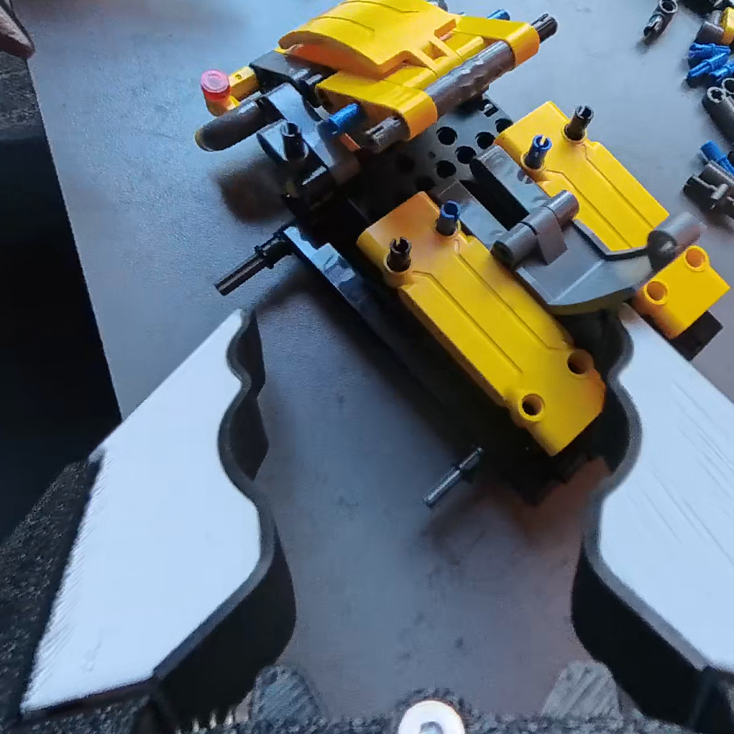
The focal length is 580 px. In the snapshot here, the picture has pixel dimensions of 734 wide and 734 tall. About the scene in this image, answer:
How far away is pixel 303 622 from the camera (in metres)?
0.15

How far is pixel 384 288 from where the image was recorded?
0.15 meters

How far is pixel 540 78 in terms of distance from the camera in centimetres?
20.1

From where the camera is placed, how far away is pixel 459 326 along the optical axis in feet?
0.45

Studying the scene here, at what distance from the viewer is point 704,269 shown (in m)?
0.14

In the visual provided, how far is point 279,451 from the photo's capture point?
16.3 cm

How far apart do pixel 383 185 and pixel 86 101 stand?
0.10 m

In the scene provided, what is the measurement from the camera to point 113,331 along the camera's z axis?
17.1 cm

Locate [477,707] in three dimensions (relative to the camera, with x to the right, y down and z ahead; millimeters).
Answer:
(29, 86, 144)

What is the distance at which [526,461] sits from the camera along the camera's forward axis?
143mm

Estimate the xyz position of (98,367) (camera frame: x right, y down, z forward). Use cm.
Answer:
(-11.4, 0.0, 26.8)

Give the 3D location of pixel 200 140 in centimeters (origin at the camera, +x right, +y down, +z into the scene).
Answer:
(-4.6, -6.5, 17.2)

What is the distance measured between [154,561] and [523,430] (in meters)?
0.10

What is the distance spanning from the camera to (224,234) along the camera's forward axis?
0.18 m
